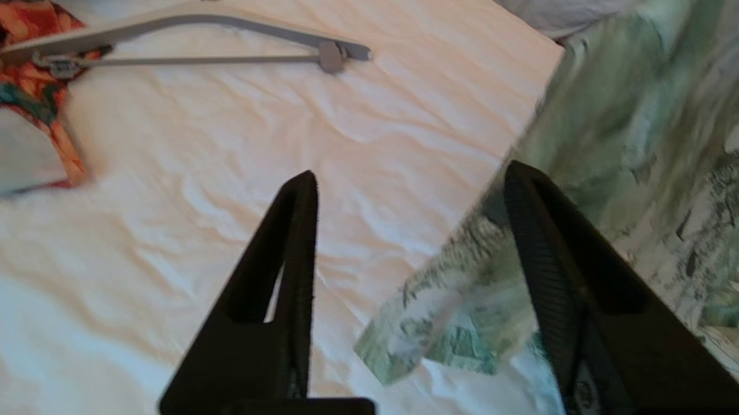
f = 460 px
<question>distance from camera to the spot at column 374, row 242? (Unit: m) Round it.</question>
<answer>0.48 m</answer>
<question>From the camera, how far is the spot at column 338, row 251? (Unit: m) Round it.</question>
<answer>0.46 m</answer>
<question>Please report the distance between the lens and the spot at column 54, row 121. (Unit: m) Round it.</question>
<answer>0.46 m</answer>
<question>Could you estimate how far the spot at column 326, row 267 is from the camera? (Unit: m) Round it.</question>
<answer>0.45 m</answer>
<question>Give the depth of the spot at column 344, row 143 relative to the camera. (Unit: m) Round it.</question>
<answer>0.54 m</answer>
